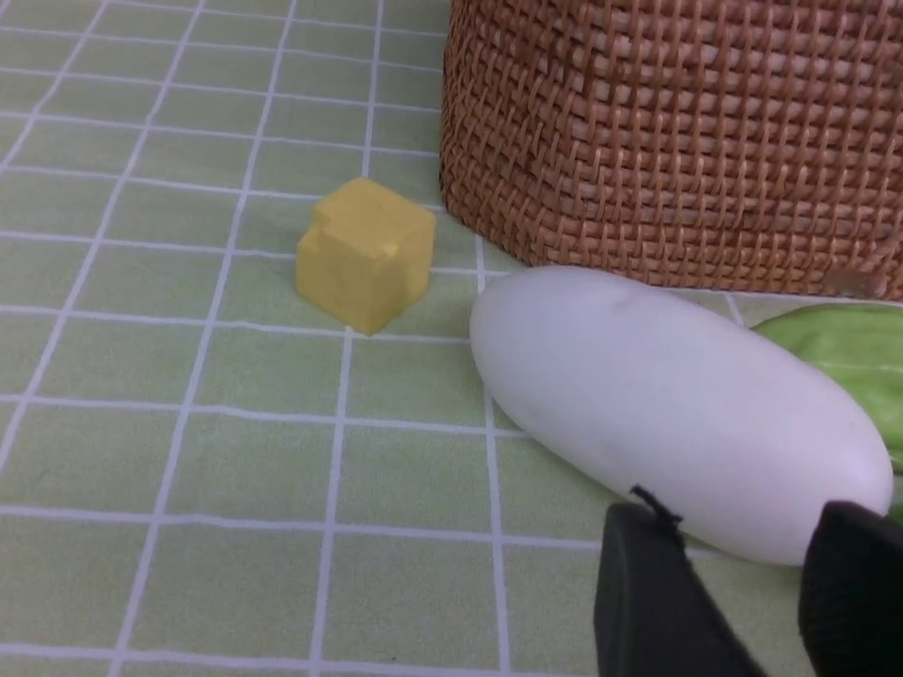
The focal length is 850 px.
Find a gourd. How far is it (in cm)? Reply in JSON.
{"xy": [900, 375], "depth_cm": 23.5}
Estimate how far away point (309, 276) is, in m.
0.289
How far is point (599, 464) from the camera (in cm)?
22.6
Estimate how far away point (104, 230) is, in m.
0.315
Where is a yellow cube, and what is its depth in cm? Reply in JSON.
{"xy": [365, 255], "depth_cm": 26.6}
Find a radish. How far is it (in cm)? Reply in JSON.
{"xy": [675, 414], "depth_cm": 21.1}
